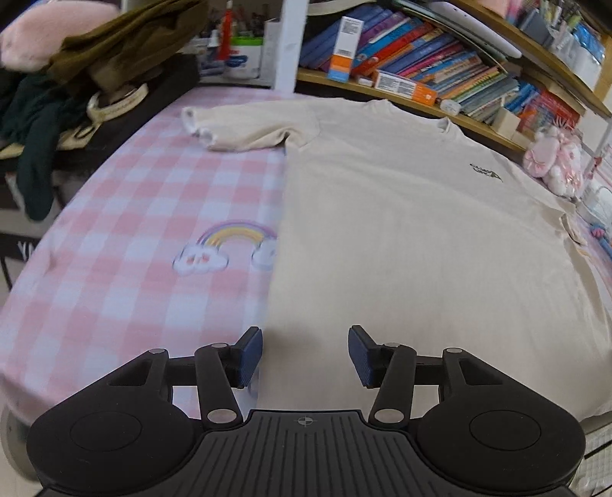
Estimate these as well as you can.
The bookshelf at (439,77) is at a depth of 51.9 cm.
The camera's distance to the point at (140,271) comes out to 18.8 cm.
The z-distance from the camera to the point at (357,72) is 52.6 cm.
